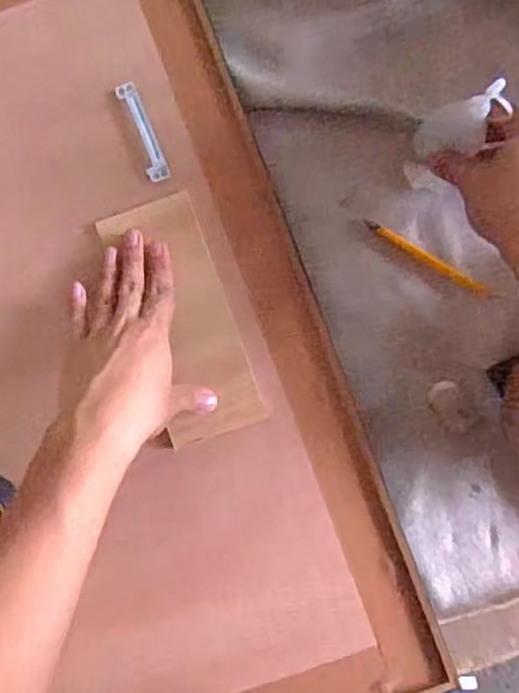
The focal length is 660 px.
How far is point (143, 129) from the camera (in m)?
0.51
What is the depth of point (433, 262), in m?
0.51
